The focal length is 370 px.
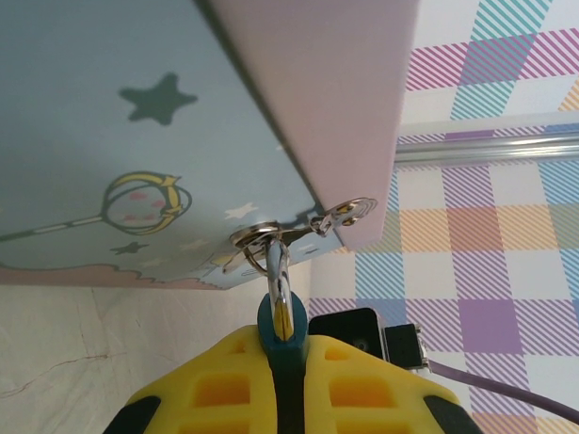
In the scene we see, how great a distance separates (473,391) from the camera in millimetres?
581

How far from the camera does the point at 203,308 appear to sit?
0.24 m

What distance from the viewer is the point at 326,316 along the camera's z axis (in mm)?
218

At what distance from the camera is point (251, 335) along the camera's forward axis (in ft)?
0.29

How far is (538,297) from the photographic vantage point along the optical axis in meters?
0.61

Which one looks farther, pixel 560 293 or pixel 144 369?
pixel 560 293

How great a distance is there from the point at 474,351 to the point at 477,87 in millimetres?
433

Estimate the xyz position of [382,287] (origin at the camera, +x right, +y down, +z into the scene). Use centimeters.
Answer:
(17.1, 13.0, 67.9)

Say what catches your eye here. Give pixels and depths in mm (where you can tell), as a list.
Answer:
- light-blue cartoon tin [133, 103]
- padlock [280, 319]: 77 mm
- hasp [261, 236]: 99 mm
- bright silver shackle [278, 272]: 81 mm

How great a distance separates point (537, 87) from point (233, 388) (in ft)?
2.32

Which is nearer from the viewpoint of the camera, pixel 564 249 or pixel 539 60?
pixel 539 60

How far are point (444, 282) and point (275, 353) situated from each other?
25.68 inches

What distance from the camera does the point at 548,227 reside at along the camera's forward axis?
0.66m

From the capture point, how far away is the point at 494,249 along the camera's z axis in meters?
0.66

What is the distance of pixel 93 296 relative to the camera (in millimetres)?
144

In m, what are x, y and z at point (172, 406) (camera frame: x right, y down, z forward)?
(-0.020, 0.032, 0.061)

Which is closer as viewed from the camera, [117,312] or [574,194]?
[117,312]

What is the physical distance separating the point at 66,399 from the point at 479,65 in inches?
25.16
